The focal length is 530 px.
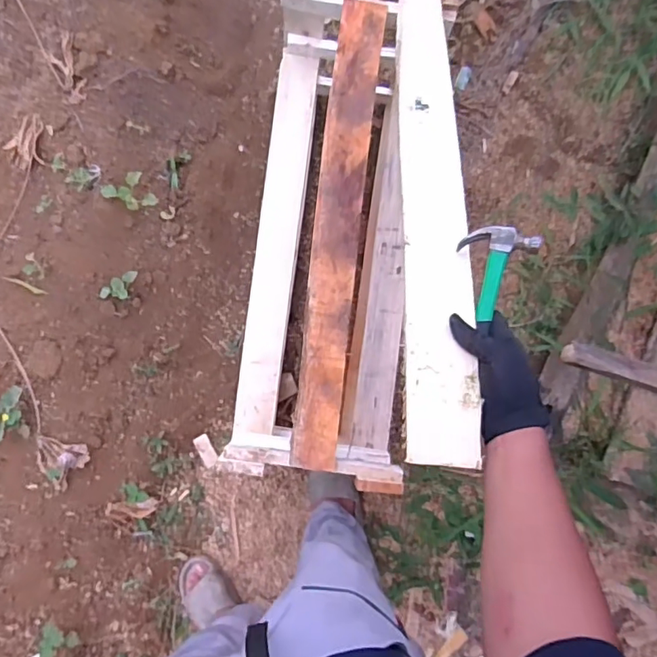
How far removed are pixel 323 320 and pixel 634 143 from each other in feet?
2.94

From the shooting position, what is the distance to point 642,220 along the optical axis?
3.793 ft

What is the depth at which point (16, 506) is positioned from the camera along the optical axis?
121.3cm

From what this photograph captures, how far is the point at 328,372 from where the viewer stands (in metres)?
1.02

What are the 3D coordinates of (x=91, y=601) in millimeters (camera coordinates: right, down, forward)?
(-574, 661, 1248)

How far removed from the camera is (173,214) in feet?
4.37

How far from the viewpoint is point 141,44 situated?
1.30 meters

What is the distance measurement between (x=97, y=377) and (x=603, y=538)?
1.20 metres

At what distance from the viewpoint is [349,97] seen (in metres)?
1.06

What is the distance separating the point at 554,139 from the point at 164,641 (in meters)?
1.60

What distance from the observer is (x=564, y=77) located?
1.40m

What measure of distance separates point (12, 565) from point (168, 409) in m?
0.50

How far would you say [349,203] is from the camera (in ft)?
3.42

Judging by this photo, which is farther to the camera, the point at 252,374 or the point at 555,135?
the point at 555,135

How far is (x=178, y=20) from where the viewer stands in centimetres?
136.9

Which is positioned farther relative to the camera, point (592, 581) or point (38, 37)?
point (38, 37)

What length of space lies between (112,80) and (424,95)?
0.83 meters

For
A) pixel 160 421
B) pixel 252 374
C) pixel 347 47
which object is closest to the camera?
pixel 347 47

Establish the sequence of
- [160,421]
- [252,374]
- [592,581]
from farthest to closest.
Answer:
[160,421], [252,374], [592,581]

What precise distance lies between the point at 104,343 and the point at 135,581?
598mm

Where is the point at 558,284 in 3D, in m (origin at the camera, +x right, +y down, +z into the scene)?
(0.560, -0.108, 1.314)

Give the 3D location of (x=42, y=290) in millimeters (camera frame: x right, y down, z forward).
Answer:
(-686, -90, 1250)

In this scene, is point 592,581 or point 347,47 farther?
point 347,47
